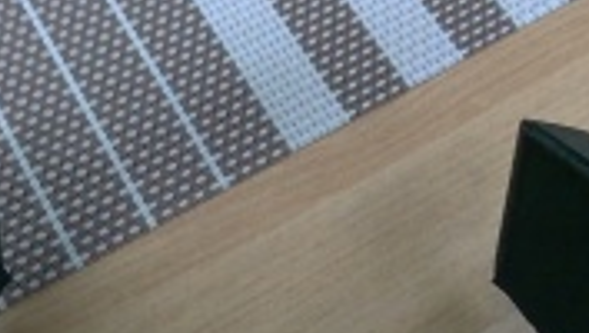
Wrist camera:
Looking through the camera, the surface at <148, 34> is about 120 mm away.
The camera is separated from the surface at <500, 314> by 113 mm.
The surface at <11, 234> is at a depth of 106 mm.
